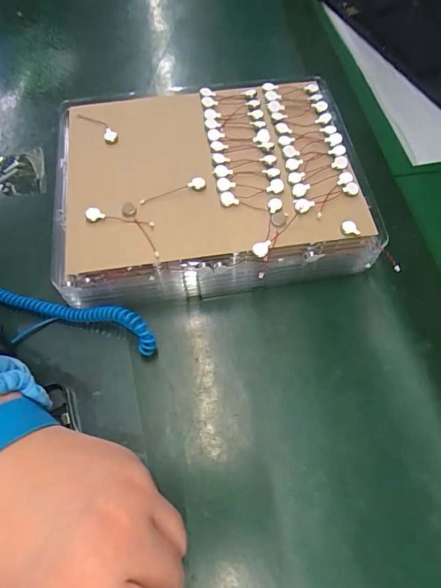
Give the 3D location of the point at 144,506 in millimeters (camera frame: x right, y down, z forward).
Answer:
(-33, 93, 166)

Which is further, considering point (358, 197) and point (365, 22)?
point (365, 22)

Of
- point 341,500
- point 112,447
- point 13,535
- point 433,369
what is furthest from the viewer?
point 433,369

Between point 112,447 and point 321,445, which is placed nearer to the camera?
point 112,447

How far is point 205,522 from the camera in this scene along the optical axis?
20.9 cm

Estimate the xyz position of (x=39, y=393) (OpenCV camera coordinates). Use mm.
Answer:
(-90, 50, 189)

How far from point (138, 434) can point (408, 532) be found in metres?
0.159

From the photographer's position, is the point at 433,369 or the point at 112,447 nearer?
the point at 112,447

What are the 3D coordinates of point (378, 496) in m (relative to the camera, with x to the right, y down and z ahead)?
(0.089, 0.114, 0.213)

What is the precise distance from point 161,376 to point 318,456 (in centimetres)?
10.6

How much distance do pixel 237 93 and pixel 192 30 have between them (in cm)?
16.9

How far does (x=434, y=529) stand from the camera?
0.673ft

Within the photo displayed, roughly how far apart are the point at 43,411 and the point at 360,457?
177mm

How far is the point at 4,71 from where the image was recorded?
40.0 centimetres

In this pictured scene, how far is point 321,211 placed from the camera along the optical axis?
24.5 cm

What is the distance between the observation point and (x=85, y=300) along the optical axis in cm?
25.3

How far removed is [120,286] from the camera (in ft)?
0.808

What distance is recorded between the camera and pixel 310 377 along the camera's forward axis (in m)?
0.241

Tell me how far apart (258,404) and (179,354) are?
6.0 cm

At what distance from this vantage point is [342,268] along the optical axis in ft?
0.864

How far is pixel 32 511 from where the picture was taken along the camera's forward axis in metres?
0.143

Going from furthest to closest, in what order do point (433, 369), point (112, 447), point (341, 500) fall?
point (433, 369), point (341, 500), point (112, 447)
